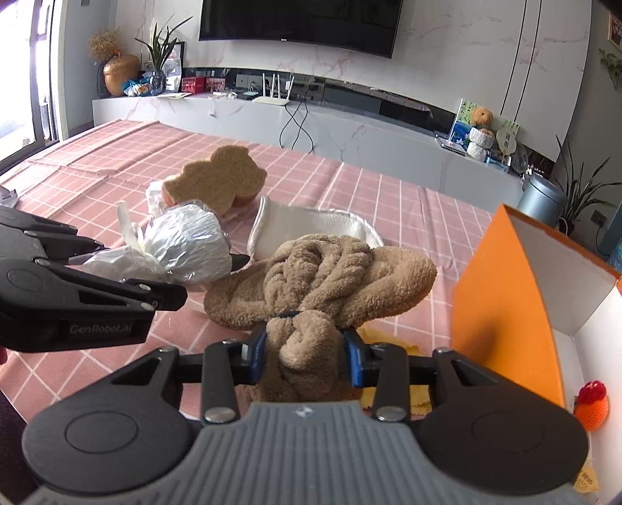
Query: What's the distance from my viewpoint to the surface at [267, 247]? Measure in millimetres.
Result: The depth of the surface at [267, 247] is 267 millimetres.
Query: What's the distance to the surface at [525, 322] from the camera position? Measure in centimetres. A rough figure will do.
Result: Seen from the camera, the surface at [525, 322] lies at a depth of 13 centimetres.
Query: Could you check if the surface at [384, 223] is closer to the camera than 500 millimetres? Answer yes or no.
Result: yes
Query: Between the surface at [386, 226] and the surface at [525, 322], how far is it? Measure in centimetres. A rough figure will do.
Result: The Euclidean distance from the surface at [525, 322] to the surface at [386, 226] measures 25 centimetres.
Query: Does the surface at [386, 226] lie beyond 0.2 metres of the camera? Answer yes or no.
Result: yes
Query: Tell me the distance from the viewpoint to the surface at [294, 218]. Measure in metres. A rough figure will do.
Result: The distance between the lens and the surface at [294, 218] is 0.31 metres.
